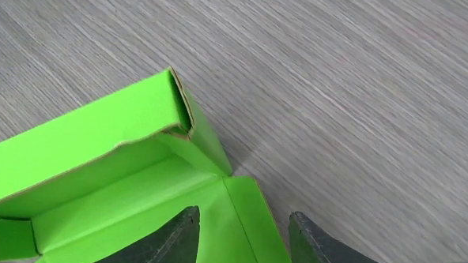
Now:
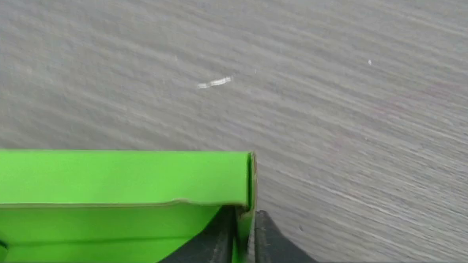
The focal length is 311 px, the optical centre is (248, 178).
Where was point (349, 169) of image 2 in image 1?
[350, 81]
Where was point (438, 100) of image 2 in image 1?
out of view
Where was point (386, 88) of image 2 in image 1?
[432, 11]
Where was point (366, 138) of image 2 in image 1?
[383, 56]
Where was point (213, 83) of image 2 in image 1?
out of view
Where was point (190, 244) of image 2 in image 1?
on the gripper
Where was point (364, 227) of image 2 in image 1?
[341, 138]
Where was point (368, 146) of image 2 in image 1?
[382, 65]
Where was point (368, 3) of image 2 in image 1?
out of view
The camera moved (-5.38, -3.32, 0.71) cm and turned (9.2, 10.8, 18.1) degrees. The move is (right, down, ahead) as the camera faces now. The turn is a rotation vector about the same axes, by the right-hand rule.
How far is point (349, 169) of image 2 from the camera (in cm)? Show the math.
Match in image 1: (350, 81)
Lens distortion: small
With the camera's turn undone = (350, 81) rotated by (-9.2, -10.8, -18.1) degrees = (262, 119)
Parallax in x = 262 - 349 = -87 px
Pixels from centre = 262 - 248 = 14 px
Depth = (focal length * move right - pixels from centre * move ahead) / parallax = (311 * (-5.38) - 14 * 0.71) / (-87) = (-1673.18 - 9.94) / (-87) = -1683.12 / (-87) = 19.3 cm
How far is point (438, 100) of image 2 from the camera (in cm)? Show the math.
Match in image 1: out of view, so can't triangulate
Depth by eye: about 21.3 cm
